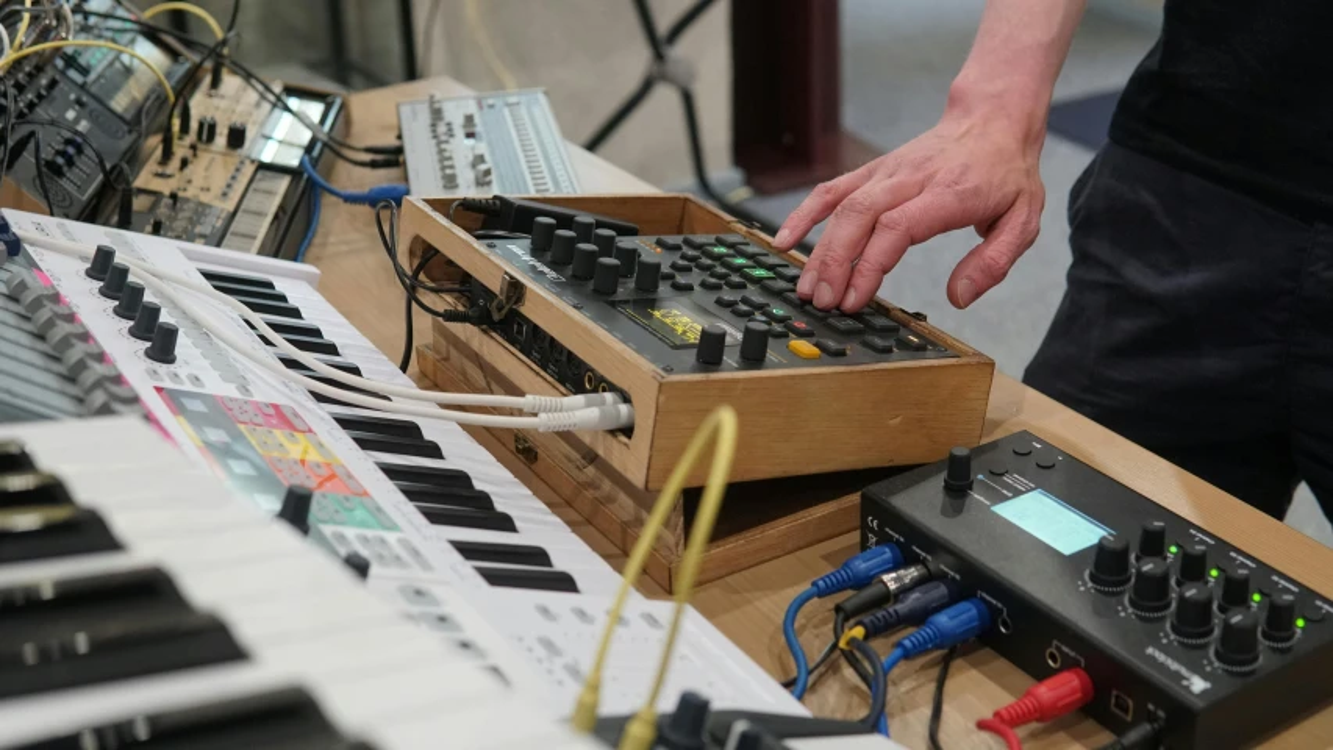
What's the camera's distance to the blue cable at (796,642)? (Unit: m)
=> approx. 1.16 m
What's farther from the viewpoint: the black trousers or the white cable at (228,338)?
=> the black trousers
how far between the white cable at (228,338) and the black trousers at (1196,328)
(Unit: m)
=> approx. 0.74 m
